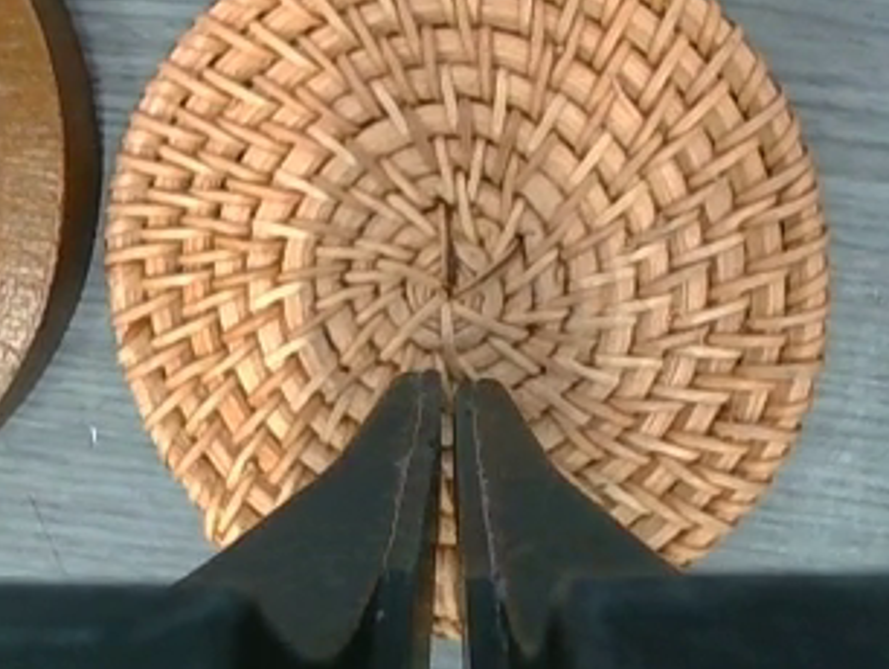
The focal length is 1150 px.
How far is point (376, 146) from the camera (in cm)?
15.1
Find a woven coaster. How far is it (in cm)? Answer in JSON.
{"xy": [466, 141], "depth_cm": 14.9}
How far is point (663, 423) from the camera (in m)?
0.151
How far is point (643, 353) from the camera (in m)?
0.150
